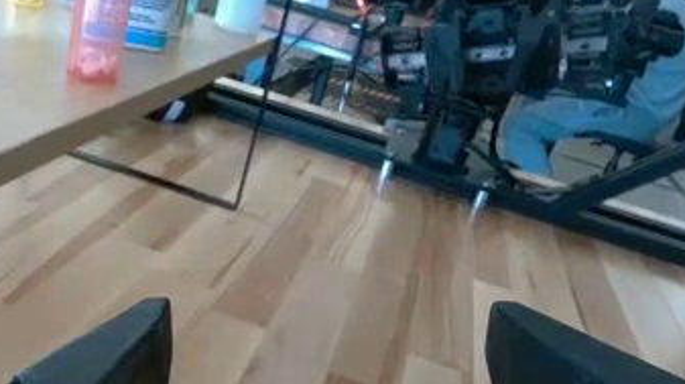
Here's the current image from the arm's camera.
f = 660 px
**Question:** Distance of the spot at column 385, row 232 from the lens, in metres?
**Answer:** approx. 0.590 m

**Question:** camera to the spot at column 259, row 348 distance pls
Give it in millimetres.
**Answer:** approx. 381 mm

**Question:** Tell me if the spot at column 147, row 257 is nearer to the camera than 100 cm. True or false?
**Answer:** true

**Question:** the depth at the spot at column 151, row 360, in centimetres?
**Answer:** approx. 8.8 cm

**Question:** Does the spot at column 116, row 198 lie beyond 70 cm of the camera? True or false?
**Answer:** false

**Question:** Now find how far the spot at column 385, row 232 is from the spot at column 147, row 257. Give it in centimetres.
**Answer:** approx. 22.8 cm

